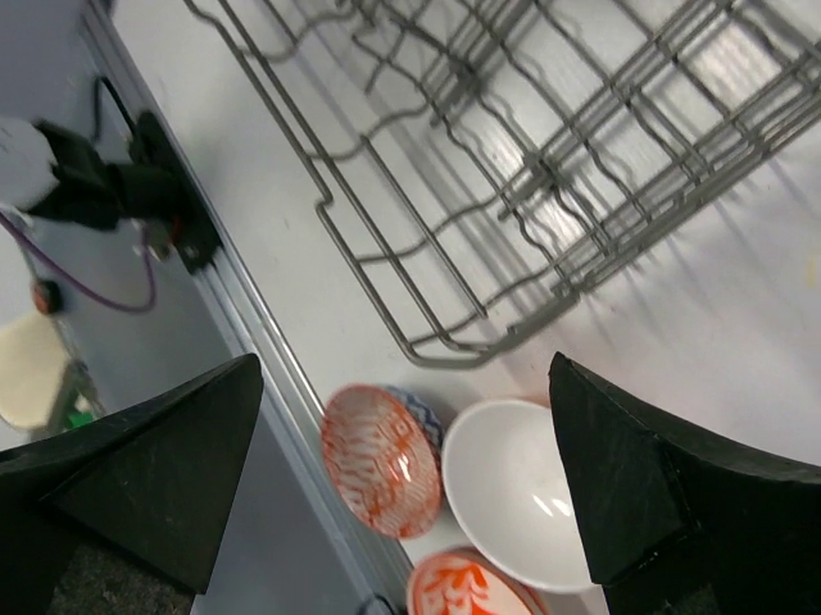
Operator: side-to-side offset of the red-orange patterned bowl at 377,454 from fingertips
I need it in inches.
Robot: For the red-orange patterned bowl at 377,454: 1.2 in left.
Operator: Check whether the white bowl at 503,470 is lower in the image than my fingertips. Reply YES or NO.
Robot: YES.
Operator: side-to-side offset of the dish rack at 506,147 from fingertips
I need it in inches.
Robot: For the dish rack at 506,147: 2.3 in right.
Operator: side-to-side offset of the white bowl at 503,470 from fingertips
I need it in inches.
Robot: For the white bowl at 503,470: 2.4 in right.
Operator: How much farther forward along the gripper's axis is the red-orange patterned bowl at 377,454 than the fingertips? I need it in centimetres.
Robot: Roughly 9.2 cm.
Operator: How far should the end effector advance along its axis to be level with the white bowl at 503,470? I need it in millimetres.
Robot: The white bowl at 503,470: 51 mm.
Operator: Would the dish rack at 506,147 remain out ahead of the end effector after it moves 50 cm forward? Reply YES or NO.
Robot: NO.
